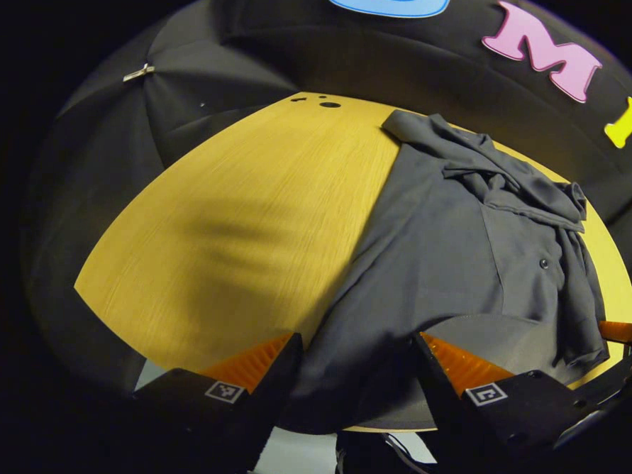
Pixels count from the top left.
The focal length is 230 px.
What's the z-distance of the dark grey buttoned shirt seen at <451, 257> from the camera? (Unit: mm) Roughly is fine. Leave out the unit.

185

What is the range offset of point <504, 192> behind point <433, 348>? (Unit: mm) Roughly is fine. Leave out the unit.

138

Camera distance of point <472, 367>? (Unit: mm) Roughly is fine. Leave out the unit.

76

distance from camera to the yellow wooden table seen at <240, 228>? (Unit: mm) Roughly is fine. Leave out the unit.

212

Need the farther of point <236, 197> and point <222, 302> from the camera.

point <236, 197>

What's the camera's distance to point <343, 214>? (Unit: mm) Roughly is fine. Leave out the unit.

225

